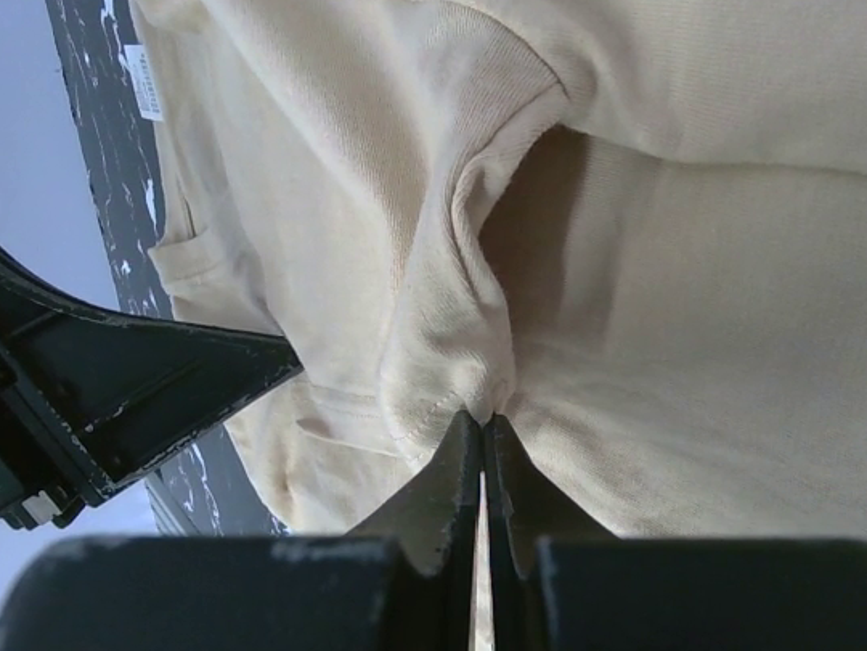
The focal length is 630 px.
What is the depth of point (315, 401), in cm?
24.9
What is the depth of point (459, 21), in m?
0.126
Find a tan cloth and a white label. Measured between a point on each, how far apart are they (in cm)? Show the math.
Tan cloth: at (655, 206), depth ≈ 12.6 cm
White label: at (150, 110), depth ≈ 28.4 cm
Offset in the image plane ≈ 20.4 cm
Depth offset = 28.4 − 12.6 = 15.8 cm
Distance = √(offset in the image plane² + depth offset²) = √(20.4² + 15.8²) = 25.8 cm
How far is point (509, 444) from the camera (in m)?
0.120
